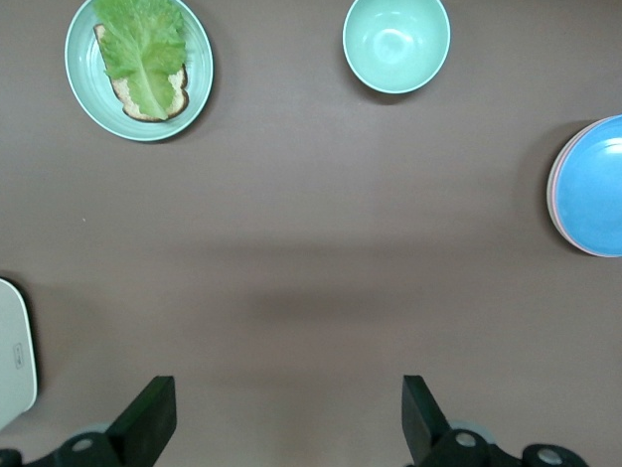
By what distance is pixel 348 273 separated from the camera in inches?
23.12

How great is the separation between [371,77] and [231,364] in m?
0.478

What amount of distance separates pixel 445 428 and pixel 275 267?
0.484 m

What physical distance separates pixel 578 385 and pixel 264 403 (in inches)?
20.17

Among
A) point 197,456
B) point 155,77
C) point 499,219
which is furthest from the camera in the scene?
point 197,456

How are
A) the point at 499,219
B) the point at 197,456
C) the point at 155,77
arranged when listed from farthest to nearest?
the point at 197,456
the point at 499,219
the point at 155,77

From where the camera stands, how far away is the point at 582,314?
23.37 inches

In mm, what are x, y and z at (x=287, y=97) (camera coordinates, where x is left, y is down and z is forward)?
(33, -192, 548)

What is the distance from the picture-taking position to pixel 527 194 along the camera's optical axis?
56.4 centimetres

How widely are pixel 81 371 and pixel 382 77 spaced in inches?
25.56

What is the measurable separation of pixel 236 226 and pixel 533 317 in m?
0.481

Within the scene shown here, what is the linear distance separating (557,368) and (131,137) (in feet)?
2.428

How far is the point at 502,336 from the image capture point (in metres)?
0.601

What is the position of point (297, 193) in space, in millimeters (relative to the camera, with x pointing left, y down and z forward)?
(20, -59, 569)

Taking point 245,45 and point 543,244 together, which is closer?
point 245,45

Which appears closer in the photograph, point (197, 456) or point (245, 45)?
point (245, 45)

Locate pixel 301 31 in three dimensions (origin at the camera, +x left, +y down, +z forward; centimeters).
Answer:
(1.3, -27.9, 53.2)

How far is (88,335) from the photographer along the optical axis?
61.3 cm

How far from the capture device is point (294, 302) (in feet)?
1.957

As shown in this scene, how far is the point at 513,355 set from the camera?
0.606 metres

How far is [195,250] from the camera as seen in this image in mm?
587

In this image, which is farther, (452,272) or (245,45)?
(452,272)

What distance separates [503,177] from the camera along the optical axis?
561 mm
